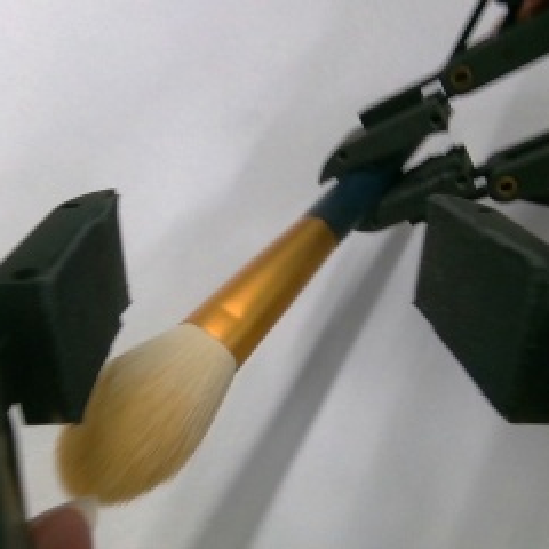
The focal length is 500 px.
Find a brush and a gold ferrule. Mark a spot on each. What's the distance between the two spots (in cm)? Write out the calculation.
Brush: at (124, 451), depth ≈ 8.2 cm
Gold ferrule: at (239, 314), depth ≈ 11.0 cm
Difference in the image plane ≈ 2.8 cm
Depth difference = 11.0 - 8.2 = 2.8 cm
Straight-line distance = sqrt(difference in the image plane^2 + depth difference^2) = sqrt(2.8^2 + 2.8^2) = 4.0 cm
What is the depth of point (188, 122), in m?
0.240
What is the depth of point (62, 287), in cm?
7.9
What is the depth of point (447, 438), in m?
0.191
